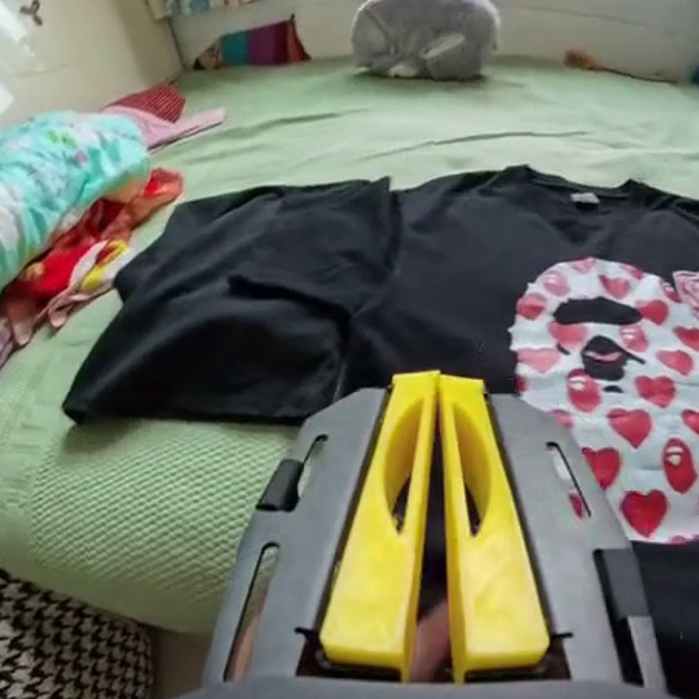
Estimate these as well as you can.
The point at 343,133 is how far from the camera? 84.7 cm
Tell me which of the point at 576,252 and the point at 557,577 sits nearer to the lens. The point at 557,577
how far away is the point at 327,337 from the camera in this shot 41.5 cm
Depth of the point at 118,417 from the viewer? 42.9 cm
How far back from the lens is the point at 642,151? 67.0 cm
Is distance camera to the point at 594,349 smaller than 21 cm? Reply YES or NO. NO
